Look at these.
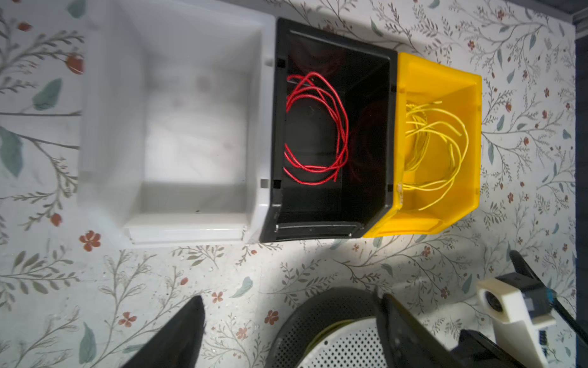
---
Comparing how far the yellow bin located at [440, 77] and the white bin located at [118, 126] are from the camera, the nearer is the white bin.
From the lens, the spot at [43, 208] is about 0.184m away.
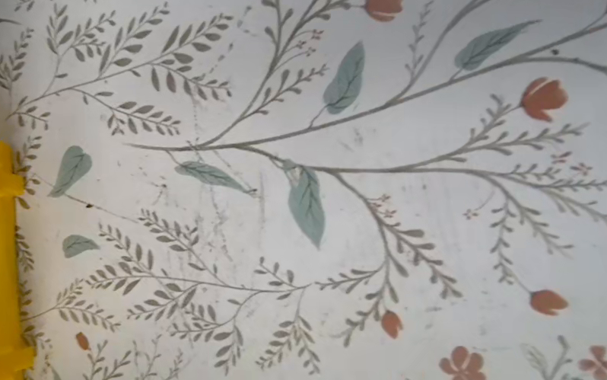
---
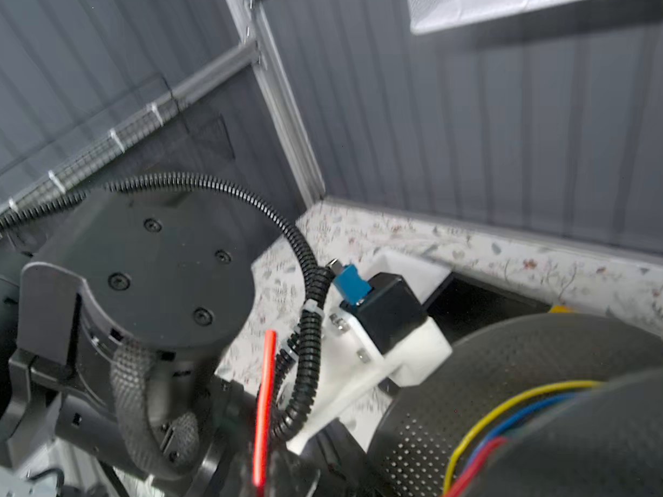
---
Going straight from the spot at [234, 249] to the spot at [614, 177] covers 0.600m.
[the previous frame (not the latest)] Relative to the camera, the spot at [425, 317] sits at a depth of 0.229m.
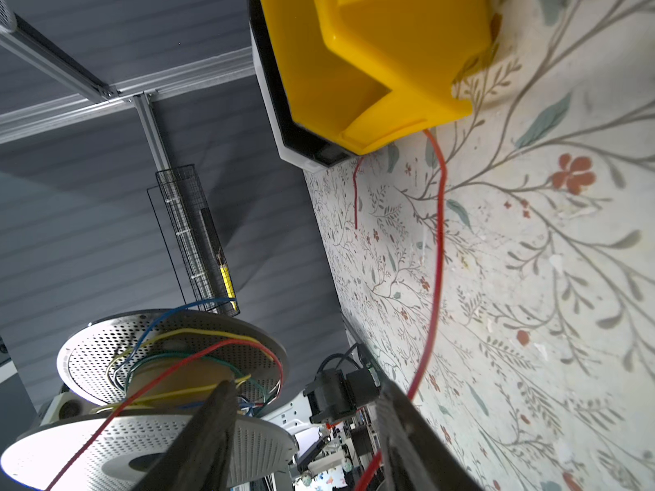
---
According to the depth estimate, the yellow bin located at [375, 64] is 0.108m from the camera.
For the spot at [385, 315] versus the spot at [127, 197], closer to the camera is the spot at [385, 315].
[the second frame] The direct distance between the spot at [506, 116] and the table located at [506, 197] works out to 0.031m.
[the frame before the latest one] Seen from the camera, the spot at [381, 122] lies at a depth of 0.745m.
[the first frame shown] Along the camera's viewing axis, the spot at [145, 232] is 0.172m out.
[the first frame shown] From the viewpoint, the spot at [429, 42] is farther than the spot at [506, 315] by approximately 0.115m.
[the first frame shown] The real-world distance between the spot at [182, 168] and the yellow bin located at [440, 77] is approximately 0.288m.
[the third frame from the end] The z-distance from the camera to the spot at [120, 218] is 0.255m.
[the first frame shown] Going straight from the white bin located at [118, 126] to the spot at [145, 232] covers 0.078m.
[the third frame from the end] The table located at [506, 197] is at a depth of 0.231m.
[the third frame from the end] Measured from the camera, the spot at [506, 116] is 0.235m away.
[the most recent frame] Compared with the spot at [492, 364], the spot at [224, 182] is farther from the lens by 0.575m.
